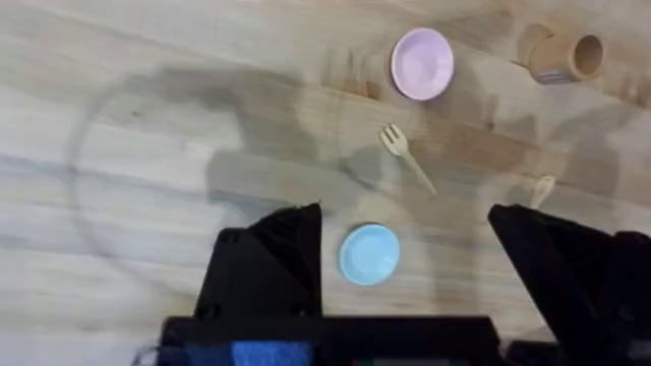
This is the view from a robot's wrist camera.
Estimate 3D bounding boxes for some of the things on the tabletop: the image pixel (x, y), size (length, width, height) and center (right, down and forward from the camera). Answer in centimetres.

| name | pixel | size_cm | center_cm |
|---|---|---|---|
| brown cup | [561, 58] | [6.1, 5.4, 5.9] | [29.2, -15.0, 45.9] |

